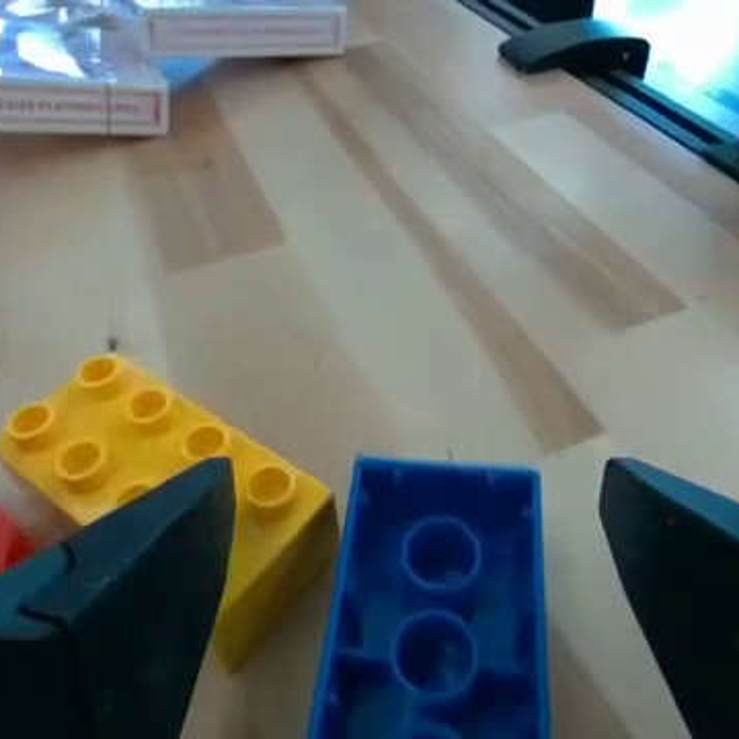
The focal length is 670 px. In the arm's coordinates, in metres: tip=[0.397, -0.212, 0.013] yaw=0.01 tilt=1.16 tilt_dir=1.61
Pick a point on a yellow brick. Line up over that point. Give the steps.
Yellow brick: at (97, 442)
Where the gripper would land: (429, 512)
Offset right in the image ≈ -0.058 m
Offset up in the image ≈ 0.011 m
Image right, in the arm's axes = (cos(yaw), sin(yaw)) = (cos(0.01), sin(0.01)) = (1.000, 0.010)
Image up, in the arm's axes = (-sin(yaw), cos(yaw)) = (-0.010, 1.000)
Move = offset right × image right + offset up × image up = -0.058 × (1.000, 0.010) + 0.011 × (-0.010, 1.000) = (-0.058, 0.010) m
Target = tip + move = (0.397, -0.212) + (-0.058, 0.010) = (0.339, -0.202) m
Length of the move = √((-0.058)² + 0.010²) = 0.059 m
Lined up to begin with (within 0.02 m)? 0.059 ≥ 0.02, so no
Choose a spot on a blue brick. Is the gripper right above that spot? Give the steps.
Blue brick: at (434, 645)
Where the gripper would land: (429, 512)
Offset right in the image ≈ 0.000 m
Offset up in the image ≈ -0.022 m
Image right, in the arm's axes = (cos(yaw), sin(yaw)) = (cos(0.01), sin(0.01)) = (1.000, 0.010)
Image up, in the arm's axes = (-sin(yaw), cos(yaw)) = (-0.010, 1.000)
Move = offset right × image right + offset up × image up = 0.000 × (1.000, 0.010) + (-0.022) × (-0.010, 1.000) = (0.000, -0.022) m
Target = tip + move = (0.397, -0.212) + (0.000, -0.022) = (0.397, -0.234) m
Length of the move = √(0.000² + (-0.022)²) = 0.022 m
Lined up (within 0.02 m)? 0.022 ≥ 0.02, so no
